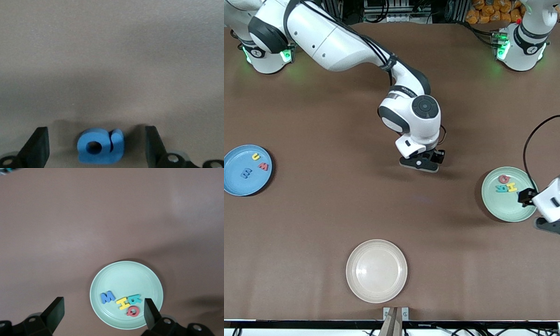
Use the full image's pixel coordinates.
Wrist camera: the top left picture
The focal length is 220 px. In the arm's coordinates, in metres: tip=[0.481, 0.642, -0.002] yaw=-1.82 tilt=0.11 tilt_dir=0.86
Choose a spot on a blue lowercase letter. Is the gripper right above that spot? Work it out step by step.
Blue lowercase letter: pixel (101, 147)
Going straight down, the gripper lands at: (96, 133)
Offset right in the image ≈ 0.003 m
Offset up in the image ≈ -0.009 m
Image right, in the arm's axes = (cos(yaw), sin(yaw)) = (cos(-1.82), sin(-1.82)) = (-0.247, -0.969)
Image up, in the arm's axes = (-sin(yaw), cos(yaw)) = (0.969, -0.247)
Move = offset right × image right + offset up × image up = 0.003 × (-0.247, -0.969) + (-0.009) × (0.969, -0.247) = (-0.009, -0.001) m
Target = tip + move = (0.481, 0.642) + (-0.009, -0.001) = (0.472, 0.641) m
Length of the move = √((-0.009)² + (-0.001)²) = 0.009 m
Lined up (within 0.02 m)? 0.009 < 0.02, so yes
